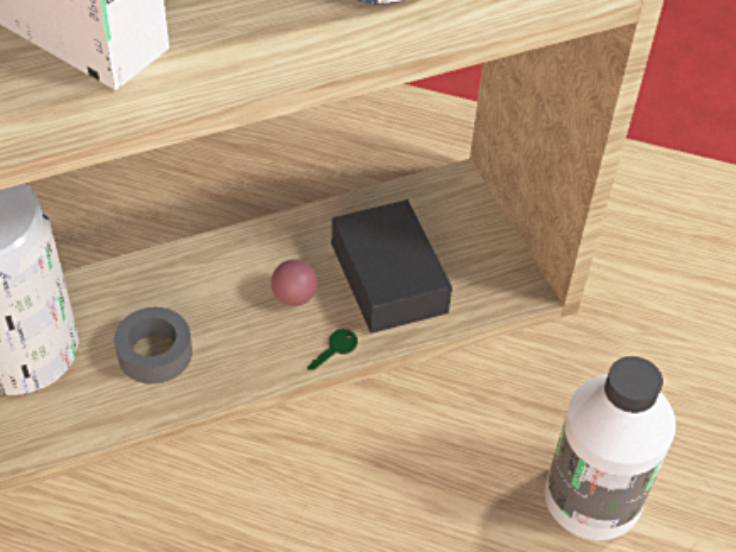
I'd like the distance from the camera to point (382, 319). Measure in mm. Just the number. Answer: 851
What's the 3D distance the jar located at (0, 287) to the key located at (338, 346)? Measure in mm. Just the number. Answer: 233
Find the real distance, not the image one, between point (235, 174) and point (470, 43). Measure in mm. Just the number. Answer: 354
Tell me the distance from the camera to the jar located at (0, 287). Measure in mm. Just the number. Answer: 729
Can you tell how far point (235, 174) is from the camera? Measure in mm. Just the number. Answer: 970
